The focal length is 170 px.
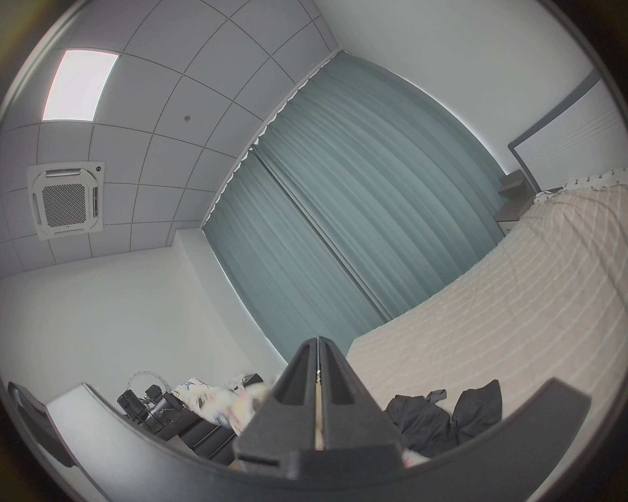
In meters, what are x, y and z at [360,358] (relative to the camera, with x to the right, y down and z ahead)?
(0.323, 0.738, 1.019)

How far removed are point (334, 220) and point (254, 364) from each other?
2001 millimetres

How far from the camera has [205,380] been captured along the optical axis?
1.525m

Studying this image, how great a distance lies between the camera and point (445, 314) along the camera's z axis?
773 mm

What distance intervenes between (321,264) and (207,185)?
73.95 inches

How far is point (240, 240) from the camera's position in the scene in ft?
7.216

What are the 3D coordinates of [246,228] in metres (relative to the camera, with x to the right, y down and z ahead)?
(-0.874, -0.298, 2.121)

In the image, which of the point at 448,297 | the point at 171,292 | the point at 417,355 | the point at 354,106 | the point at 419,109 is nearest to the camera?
the point at 417,355

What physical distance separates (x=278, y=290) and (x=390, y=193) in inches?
63.90

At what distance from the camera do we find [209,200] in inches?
89.11

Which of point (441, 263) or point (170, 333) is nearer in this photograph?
point (441, 263)

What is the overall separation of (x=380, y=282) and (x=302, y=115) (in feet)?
6.509

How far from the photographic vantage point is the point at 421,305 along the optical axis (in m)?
1.051

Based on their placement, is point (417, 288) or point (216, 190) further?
point (216, 190)

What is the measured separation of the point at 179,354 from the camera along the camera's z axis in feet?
4.992

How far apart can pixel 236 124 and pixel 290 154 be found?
741 mm

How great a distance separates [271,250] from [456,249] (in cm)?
190.0

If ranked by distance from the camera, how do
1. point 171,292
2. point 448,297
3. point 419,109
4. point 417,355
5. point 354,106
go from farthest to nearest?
point 171,292, point 354,106, point 419,109, point 448,297, point 417,355

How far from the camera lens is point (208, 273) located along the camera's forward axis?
2.210 meters

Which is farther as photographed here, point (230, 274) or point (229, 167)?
point (230, 274)

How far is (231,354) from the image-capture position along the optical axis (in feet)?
6.325

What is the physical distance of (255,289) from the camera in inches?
86.00

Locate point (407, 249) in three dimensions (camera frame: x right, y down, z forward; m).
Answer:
(0.830, -0.010, 1.375)
